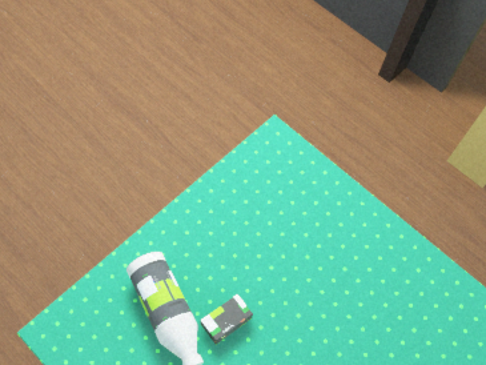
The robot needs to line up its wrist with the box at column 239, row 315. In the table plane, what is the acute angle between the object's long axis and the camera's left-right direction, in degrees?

38°

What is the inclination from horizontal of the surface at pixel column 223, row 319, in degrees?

0°

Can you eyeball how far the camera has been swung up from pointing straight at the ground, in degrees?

29°

